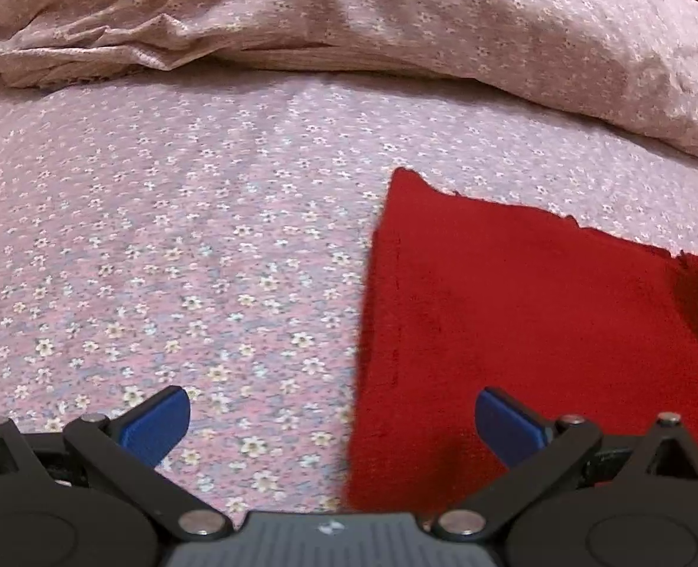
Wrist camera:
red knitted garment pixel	(x=523, y=325)
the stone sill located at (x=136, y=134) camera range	Stone sill not visible.
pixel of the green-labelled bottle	Can't see any green-labelled bottle.
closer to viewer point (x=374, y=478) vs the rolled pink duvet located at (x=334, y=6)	Point (x=374, y=478).
